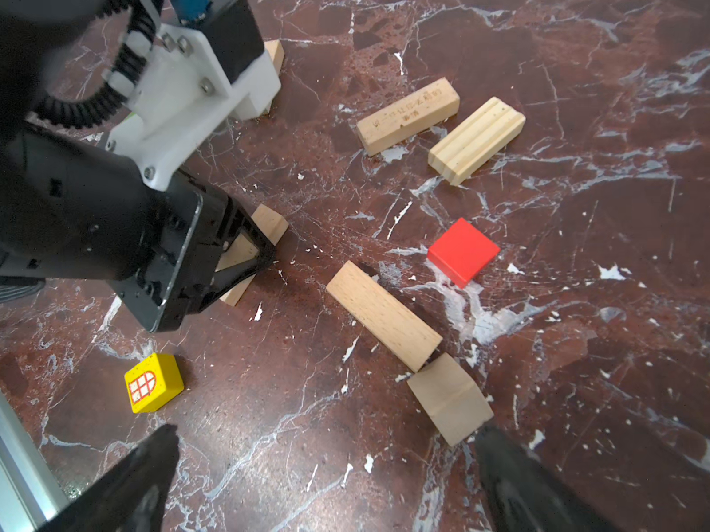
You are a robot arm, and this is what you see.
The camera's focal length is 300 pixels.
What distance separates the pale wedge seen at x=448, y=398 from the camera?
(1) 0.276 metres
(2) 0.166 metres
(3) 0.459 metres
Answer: (2) 0.166 metres
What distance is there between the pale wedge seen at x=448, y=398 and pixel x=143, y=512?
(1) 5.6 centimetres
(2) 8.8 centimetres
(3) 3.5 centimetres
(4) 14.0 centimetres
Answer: (4) 14.0 centimetres
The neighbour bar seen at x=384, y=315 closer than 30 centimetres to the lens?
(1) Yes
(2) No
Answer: (1) Yes
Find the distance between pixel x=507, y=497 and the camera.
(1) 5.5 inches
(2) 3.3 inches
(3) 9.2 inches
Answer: (2) 3.3 inches
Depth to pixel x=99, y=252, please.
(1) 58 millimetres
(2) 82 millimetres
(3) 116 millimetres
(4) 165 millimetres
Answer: (3) 116 millimetres
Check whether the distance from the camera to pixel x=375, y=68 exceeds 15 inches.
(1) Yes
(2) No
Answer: (2) No
